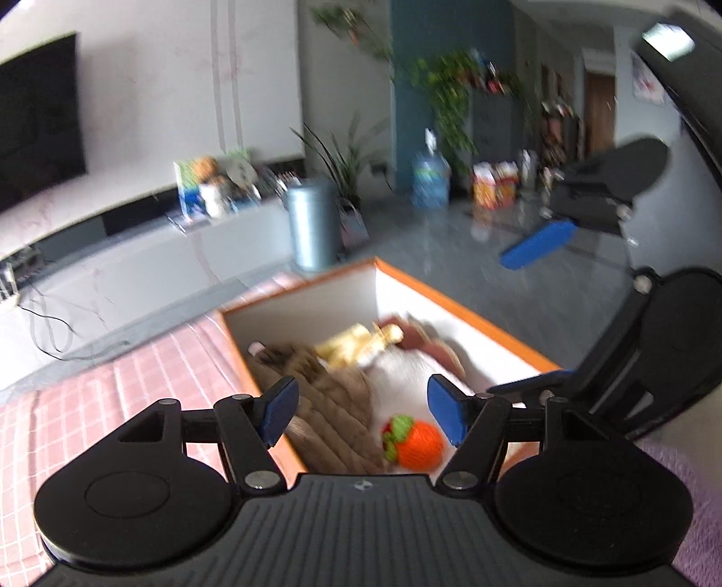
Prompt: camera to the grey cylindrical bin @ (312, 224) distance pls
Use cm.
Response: 149.9cm

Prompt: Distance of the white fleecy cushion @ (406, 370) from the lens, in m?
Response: 0.301m

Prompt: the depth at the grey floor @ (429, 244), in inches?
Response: 71.5in

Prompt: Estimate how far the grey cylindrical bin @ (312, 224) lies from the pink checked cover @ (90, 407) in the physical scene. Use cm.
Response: 127.2cm

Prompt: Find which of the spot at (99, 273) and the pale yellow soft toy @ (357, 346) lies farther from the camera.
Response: The spot at (99, 273)

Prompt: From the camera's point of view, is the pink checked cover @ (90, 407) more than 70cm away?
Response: No

